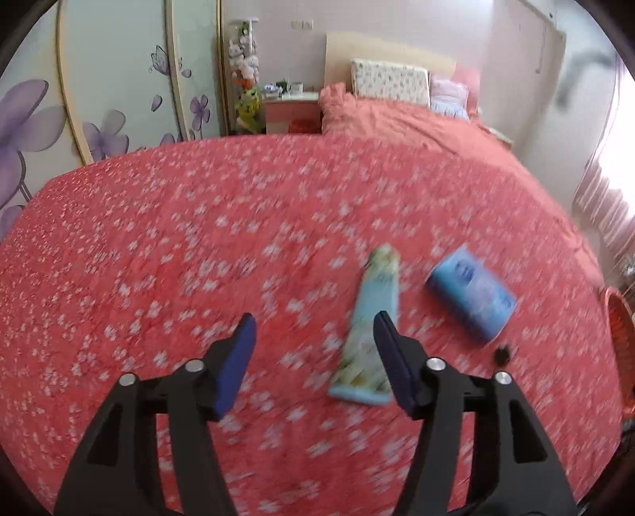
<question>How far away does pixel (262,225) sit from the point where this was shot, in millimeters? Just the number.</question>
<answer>212</answer>
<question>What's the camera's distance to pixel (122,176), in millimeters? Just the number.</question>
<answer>278</answer>
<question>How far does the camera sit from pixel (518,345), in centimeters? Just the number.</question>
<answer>14.6</answer>
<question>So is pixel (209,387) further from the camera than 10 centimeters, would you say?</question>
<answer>no</answer>
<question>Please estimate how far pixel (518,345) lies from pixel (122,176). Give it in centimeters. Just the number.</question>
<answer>53.8</answer>
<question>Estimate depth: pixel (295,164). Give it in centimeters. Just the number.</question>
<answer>28.8</answer>
